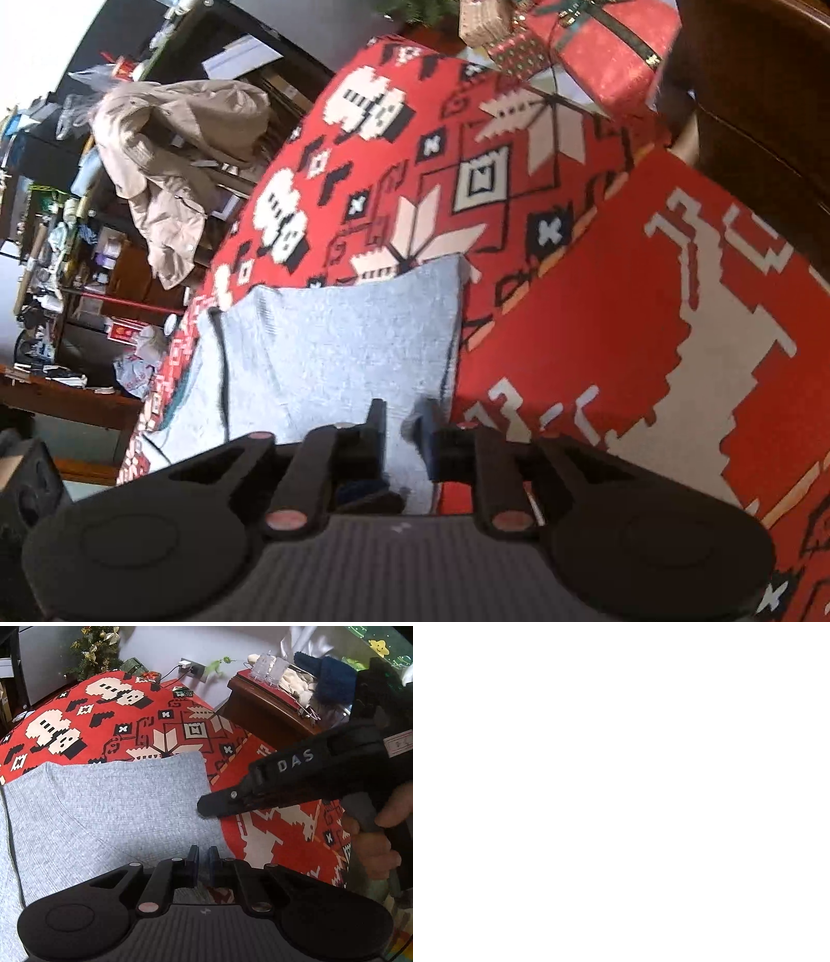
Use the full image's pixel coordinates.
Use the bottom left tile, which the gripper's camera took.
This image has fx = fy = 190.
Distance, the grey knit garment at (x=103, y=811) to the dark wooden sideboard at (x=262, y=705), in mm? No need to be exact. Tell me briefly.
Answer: About 438 mm.
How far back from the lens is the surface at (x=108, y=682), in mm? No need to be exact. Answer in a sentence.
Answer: It's about 263 mm away.
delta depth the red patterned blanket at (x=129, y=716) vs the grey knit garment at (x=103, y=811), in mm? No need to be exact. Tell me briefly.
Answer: Around 71 mm deeper.
